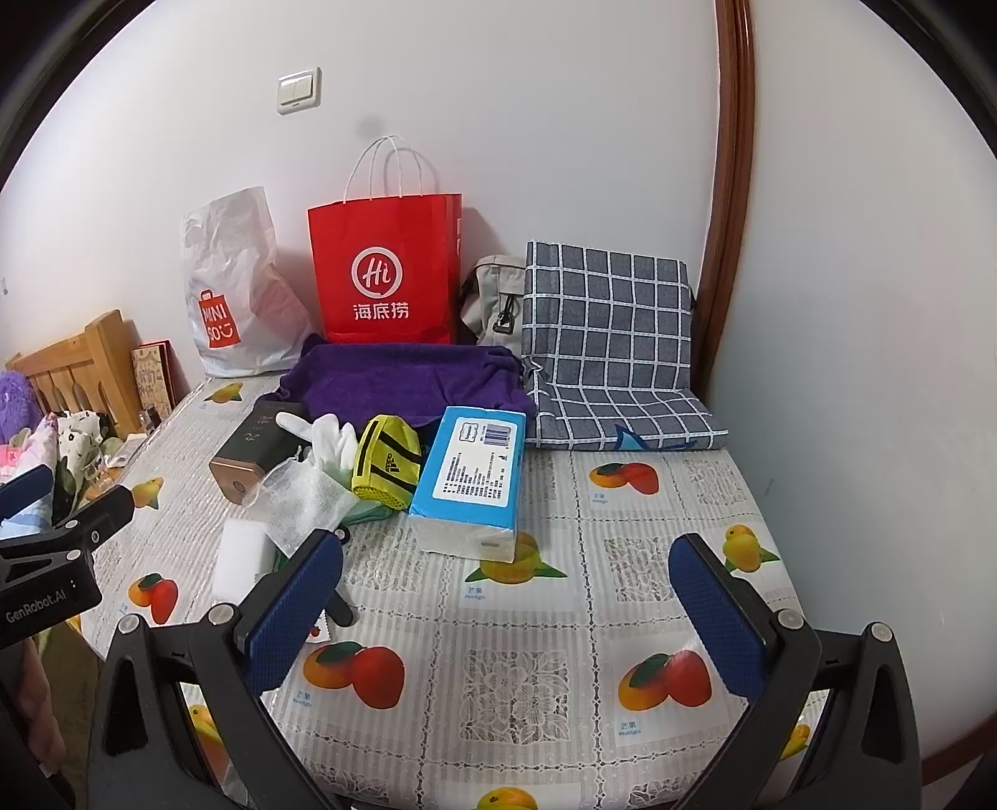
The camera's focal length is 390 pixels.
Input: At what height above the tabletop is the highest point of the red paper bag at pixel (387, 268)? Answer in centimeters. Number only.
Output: 26.0
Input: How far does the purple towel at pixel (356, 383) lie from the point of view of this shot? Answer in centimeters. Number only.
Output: 56.3
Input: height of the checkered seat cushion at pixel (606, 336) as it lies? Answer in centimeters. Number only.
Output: 18.6
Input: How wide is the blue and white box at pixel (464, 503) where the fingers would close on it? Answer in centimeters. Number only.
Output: 8.8
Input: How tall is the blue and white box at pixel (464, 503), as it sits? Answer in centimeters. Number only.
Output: 6.0
